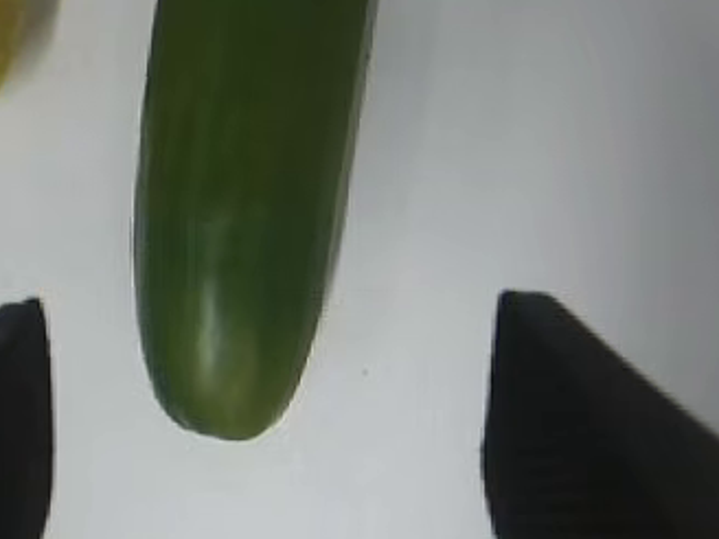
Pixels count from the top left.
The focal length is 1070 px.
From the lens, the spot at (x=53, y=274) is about 26.8 cm away.
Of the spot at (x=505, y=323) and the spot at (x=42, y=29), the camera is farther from the spot at (x=42, y=29).
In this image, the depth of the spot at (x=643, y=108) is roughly 25.1 cm.
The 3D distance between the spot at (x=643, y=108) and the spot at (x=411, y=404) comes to 8.8 cm.
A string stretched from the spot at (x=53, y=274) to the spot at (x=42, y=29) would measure 6.2 cm.
